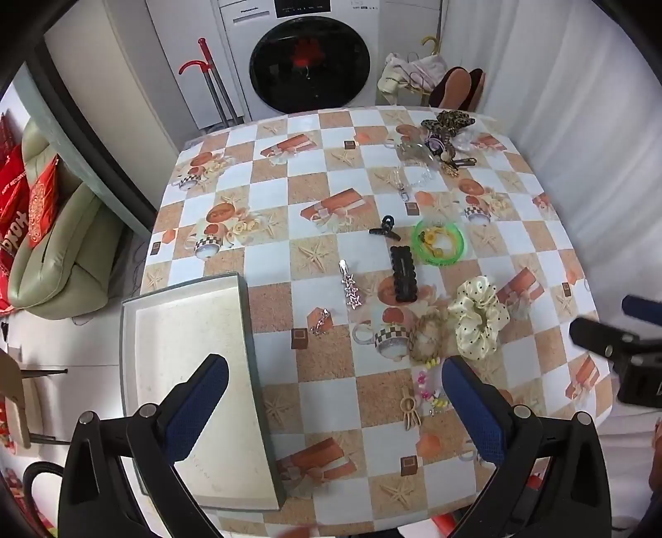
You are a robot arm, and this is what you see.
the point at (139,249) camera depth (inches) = 40.8
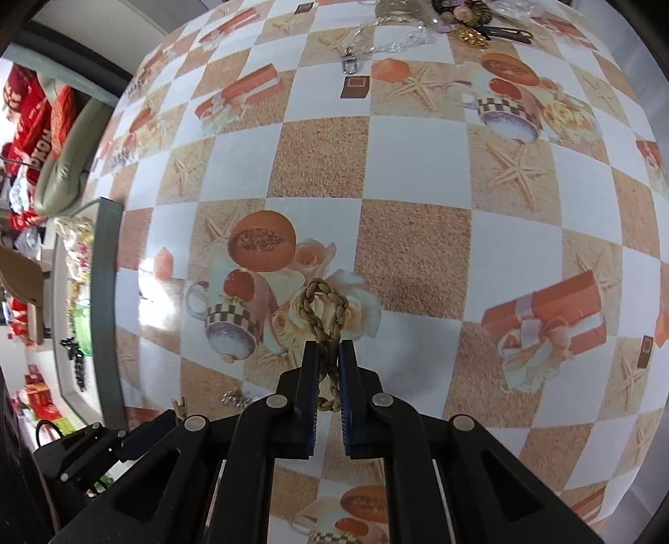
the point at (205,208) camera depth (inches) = 7.5
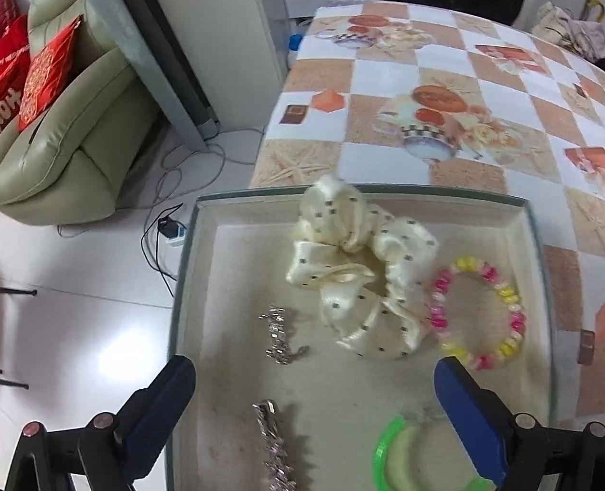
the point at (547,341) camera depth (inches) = 4.5
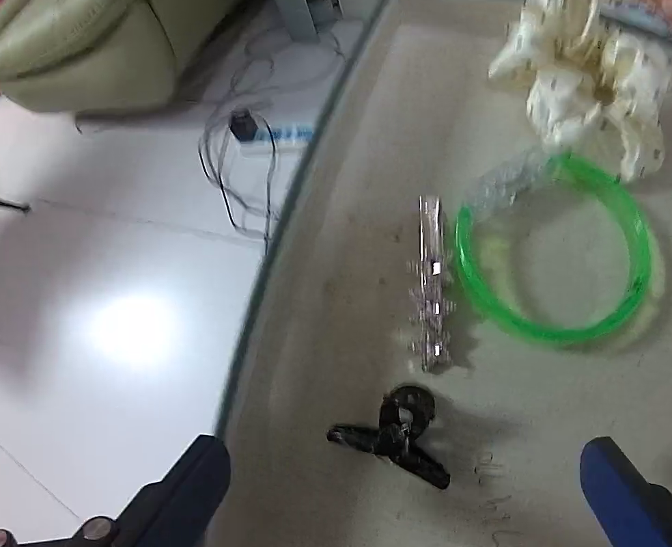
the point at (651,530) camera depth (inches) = 2.0
